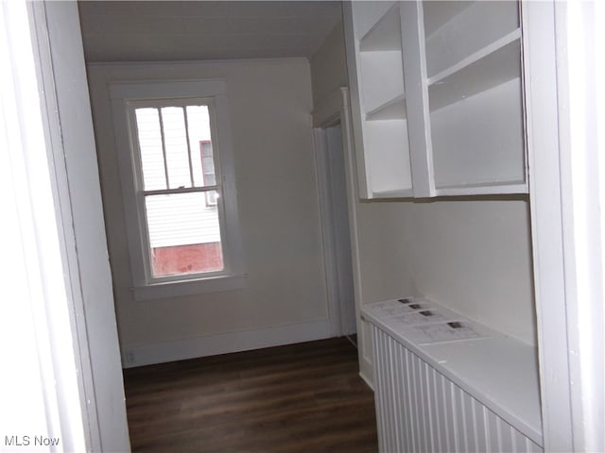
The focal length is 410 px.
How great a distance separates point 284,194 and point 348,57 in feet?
7.27

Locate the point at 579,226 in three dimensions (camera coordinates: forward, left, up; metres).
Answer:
(0.57, -0.39, 0.00)

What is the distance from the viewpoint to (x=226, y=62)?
3.75m

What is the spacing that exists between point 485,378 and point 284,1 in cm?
247

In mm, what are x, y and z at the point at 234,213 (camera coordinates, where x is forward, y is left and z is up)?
(3840, 637, 120)

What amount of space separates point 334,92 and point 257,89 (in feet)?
3.00

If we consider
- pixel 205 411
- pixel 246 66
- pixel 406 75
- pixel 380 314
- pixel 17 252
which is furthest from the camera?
pixel 246 66

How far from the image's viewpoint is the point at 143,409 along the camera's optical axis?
9.95 ft

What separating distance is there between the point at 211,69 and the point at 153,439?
303 cm

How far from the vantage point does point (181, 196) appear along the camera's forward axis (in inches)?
150

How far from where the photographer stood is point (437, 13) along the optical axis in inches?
59.6

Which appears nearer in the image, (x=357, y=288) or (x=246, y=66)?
(x=357, y=288)

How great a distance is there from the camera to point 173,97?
3670 millimetres

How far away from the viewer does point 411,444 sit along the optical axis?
163cm

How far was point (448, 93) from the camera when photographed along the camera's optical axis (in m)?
1.44

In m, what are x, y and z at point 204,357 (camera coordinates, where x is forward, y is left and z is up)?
(3.89, 0.94, -1.25)

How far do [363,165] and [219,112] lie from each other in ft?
7.54

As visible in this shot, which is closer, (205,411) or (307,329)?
(205,411)

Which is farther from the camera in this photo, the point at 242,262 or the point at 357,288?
the point at 242,262

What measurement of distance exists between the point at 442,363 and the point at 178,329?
10.0ft

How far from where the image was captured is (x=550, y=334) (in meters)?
0.66

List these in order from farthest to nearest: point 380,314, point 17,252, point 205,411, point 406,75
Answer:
point 205,411 → point 380,314 → point 406,75 → point 17,252

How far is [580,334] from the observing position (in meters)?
0.59
